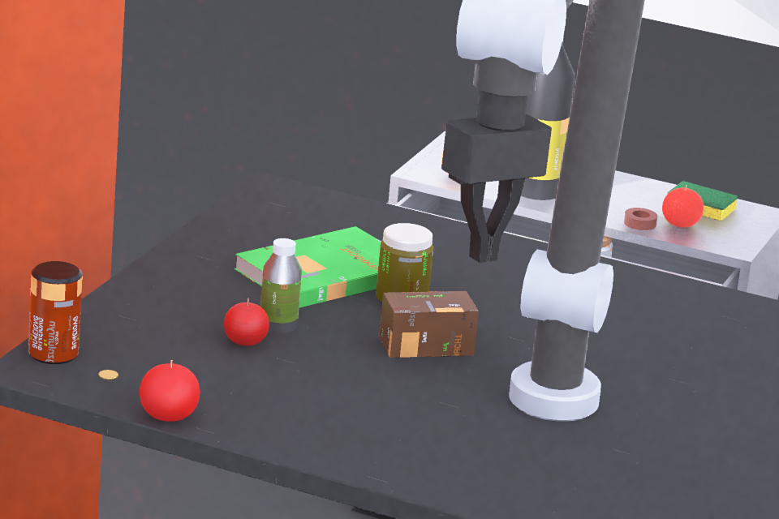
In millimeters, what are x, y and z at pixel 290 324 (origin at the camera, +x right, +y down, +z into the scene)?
(-135, 89, 3879)

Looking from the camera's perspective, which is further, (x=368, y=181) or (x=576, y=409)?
(x=368, y=181)

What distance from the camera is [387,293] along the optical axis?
152.12 inches

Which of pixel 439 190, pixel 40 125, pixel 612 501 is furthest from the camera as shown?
pixel 439 190

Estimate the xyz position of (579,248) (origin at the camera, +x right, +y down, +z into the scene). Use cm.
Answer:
(24.3, -1.4, 364.5)

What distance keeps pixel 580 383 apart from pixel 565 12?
73.2 centimetres

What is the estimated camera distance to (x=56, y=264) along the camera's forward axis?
3.724 m

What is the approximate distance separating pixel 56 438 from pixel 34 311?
86.7 centimetres

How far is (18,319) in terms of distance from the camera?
432.2cm

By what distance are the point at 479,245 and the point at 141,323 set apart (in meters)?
0.806

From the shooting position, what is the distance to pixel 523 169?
3.171 metres

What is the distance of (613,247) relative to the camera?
17.496 feet

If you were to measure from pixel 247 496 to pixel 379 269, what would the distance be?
1.513 meters

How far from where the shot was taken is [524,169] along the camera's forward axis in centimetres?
317.1

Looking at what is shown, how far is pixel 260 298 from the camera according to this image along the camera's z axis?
3.883 metres

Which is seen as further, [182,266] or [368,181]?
[368,181]

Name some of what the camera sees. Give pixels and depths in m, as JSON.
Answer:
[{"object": "jar", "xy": [404, 259], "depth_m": 3.943}, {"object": "box", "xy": [428, 323], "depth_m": 3.828}]

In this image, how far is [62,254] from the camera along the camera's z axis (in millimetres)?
4410
